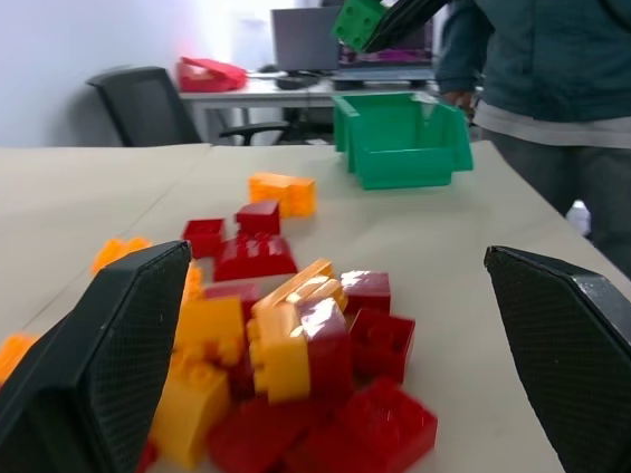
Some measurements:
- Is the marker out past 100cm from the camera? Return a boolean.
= No marker in view
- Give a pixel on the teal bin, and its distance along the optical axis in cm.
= x=403, y=140, 68.7cm
